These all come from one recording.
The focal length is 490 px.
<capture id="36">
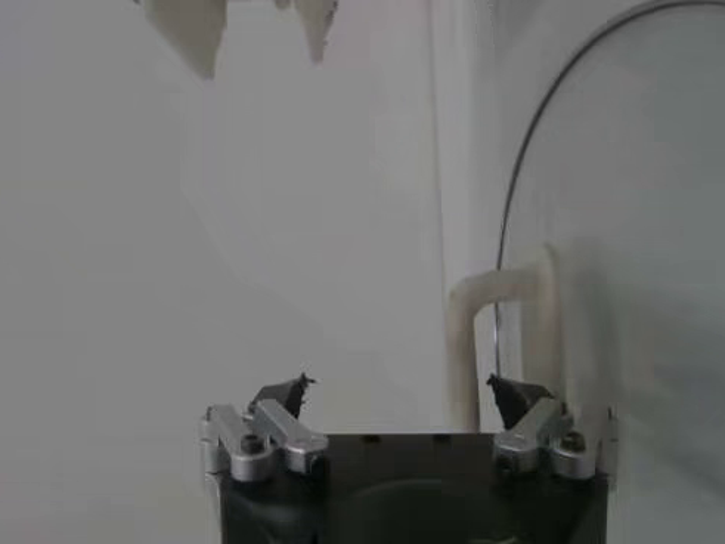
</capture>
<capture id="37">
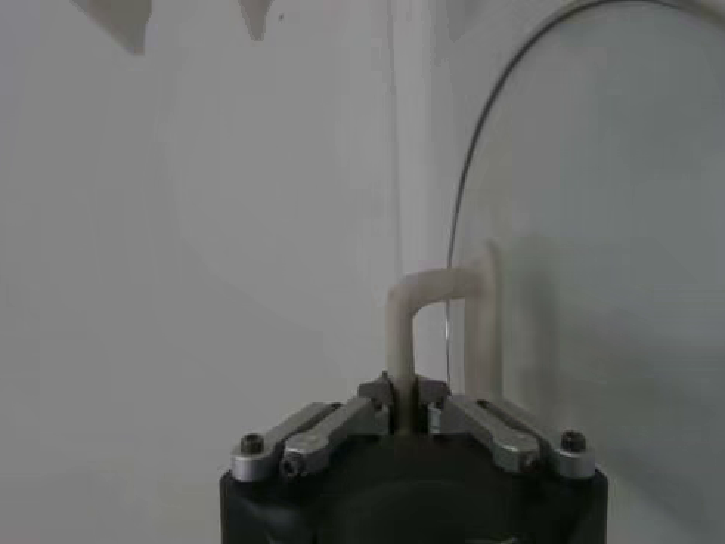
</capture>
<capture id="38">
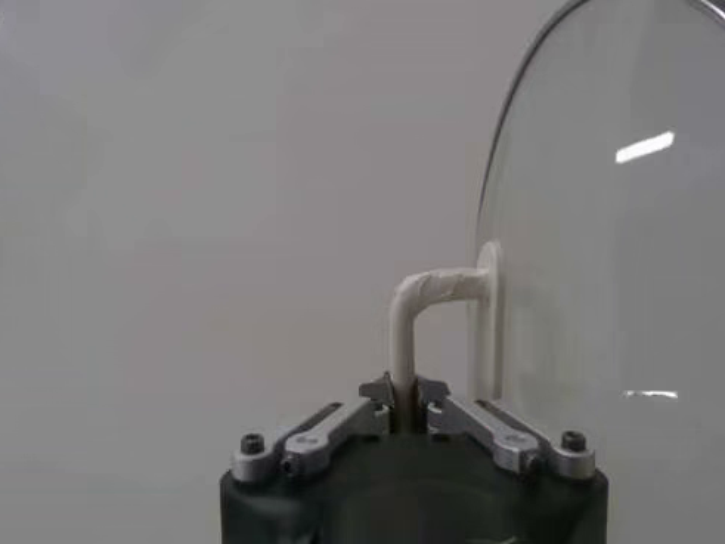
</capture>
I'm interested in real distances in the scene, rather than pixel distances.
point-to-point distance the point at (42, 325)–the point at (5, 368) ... 74 mm.
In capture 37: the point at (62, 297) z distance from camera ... 446 mm.
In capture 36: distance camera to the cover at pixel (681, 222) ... 171 mm.
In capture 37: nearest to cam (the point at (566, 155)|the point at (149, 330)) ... The point at (566, 155).
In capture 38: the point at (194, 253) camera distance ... 649 mm.
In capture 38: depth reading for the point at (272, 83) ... 676 mm.
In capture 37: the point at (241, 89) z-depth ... 468 mm.
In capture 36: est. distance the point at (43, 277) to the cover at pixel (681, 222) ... 528 mm.
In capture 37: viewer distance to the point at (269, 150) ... 480 mm.
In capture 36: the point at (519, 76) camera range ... 308 mm.
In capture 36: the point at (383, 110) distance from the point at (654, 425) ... 423 mm.
